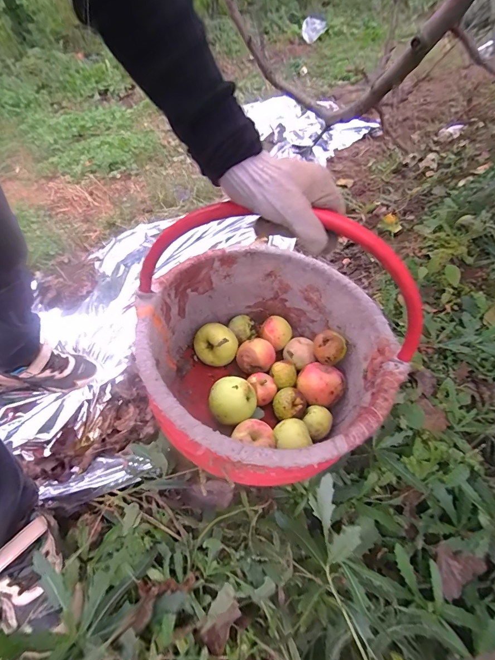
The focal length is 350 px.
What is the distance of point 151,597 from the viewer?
16.21 inches

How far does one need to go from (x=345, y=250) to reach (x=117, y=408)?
0.81 m

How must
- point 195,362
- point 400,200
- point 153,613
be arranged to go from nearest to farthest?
point 153,613 < point 195,362 < point 400,200

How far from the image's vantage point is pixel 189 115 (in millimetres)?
343

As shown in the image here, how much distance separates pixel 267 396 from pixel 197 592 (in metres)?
0.28

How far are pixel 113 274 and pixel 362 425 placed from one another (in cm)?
83.6

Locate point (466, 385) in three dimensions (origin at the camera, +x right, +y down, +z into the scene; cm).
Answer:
(45.3, 11.4, 72.6)

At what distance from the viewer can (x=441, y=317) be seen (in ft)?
2.66

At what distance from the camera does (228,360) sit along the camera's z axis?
64.2cm

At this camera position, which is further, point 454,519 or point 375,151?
point 375,151

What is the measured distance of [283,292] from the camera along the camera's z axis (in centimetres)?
69.4

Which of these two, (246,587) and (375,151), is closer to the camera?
(246,587)

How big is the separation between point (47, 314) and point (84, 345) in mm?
160

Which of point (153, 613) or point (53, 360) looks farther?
point (53, 360)

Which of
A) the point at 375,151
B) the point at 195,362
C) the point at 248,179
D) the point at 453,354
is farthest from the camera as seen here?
the point at 375,151

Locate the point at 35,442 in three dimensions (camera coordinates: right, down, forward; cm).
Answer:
(-40.9, 21.6, 69.0)

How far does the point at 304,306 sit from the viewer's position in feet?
2.27

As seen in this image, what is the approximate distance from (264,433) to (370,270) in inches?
25.41

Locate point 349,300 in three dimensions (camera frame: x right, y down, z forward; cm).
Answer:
(17.8, -5.1, 61.5)

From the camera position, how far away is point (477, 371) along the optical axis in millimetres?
739

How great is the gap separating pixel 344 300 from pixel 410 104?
7.377 feet

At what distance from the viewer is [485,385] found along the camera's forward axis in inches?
28.40

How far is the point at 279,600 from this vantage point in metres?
0.43
